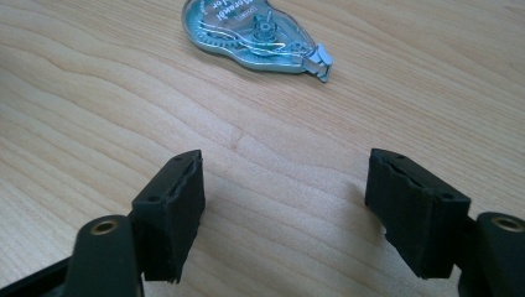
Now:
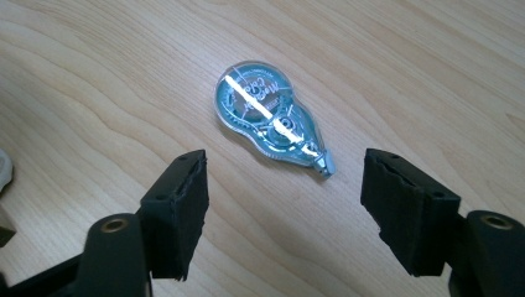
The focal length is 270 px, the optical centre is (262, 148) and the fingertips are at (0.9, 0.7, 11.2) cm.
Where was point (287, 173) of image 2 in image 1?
[278, 84]
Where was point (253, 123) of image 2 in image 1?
[228, 32]
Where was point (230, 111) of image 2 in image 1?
[202, 27]
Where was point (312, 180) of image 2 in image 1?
[308, 86]
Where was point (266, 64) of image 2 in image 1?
out of view
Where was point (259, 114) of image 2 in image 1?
[233, 22]
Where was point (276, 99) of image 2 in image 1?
[252, 7]
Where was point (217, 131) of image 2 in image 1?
[190, 57]
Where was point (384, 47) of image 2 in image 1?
out of view
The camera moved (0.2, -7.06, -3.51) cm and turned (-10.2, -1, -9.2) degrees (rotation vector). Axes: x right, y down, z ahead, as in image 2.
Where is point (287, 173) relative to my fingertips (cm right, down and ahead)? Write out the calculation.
In image 1: (278, 84)
Lens distortion: small
Corrected for the turn = (278, 84) rotated by (10.2, 1, 9.2) degrees = (299, 35)
Shift in y = 35 − 173 = -138 px
Pixels from centre = 35 − 148 = -113 px
Depth = (focal length × move down − pixels from centre × move ahead) ÷ shift = (270 × (-7.06) − (-113) × (-3.51)) ÷ (-138) = (-1906.2 − 396.63) ÷ (-138) = -2302.83 ÷ (-138) = 16.7 cm
Right of the camera = (x − centre x) × depth ÷ focal length = (287 − 262) × 16.7 ÷ 270 = 1.5 cm
Down from the camera = (y − centre y) × depth ÷ focal length = (173 − 148) × 16.7 ÷ 270 = 1.5 cm
Offset = (right, down, depth) − fingertips = (1.5, 1.5, 16.7) − (0.9, 0.7, 11.2) = (0.6, 0.8, 5.5) cm
Would closing now pinch that exact spot? no
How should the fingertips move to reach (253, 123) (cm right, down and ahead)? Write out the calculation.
In image 1: (228, 32)
Lens distortion: small
Corrected for the turn = (228, 32) rotated by (10.2, 1, 9.2) degrees = (255, -34)
Shift in y = -34 − 123 = -157 px
Pixels from centre = -34 − 148 = -182 px
Depth = (focal length × move down − pixels from centre × move ahead) ÷ shift = (270 × (-7.06) − (-182) × (-3.51)) ÷ (-157) = (-1906.2 − 638.82) ÷ (-157) = -2545.02 ÷ (-157) = 16.2 cm
Right of the camera = (x − centre x) × depth ÷ focal length = (253 − 262) × 16.2 ÷ 270 = -0.5 cm
Down from the camera = (y − centre y) × depth ÷ focal length = (123 − 148) × 16.2 ÷ 270 = -1.5 cm
Offset = (right, down, depth) − fingertips = (-0.5, -1.5, 16.2) − (0.9, 0.7, 11.2) = (-1.4, -2.2, 5.0) cm
Would closing now pinch that exact spot? no
